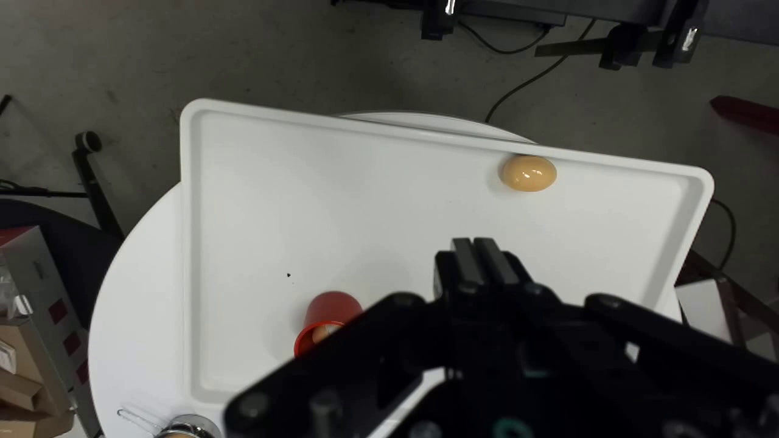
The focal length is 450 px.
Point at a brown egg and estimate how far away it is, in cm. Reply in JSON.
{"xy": [528, 172], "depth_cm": 54.5}
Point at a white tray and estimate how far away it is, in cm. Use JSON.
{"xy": [331, 198], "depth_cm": 59.5}
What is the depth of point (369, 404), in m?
0.105
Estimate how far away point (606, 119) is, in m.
1.369
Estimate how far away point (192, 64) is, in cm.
132.6
